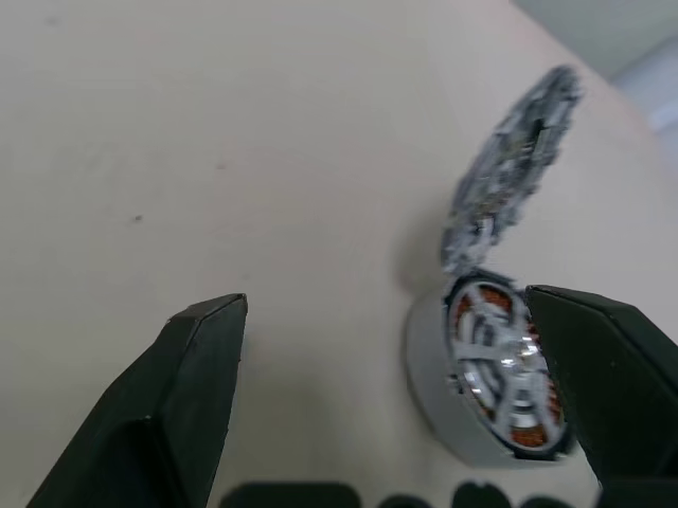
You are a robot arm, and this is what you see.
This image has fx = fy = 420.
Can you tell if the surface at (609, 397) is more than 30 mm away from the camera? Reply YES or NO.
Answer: YES.
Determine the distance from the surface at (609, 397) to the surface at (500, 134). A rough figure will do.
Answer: 111 mm.
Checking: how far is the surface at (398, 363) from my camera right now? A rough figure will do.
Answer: 186 mm.
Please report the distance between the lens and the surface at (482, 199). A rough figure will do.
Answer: 177 mm.
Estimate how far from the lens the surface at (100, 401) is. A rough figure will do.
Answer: 63 mm.
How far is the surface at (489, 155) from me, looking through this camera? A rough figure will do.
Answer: 159 mm.
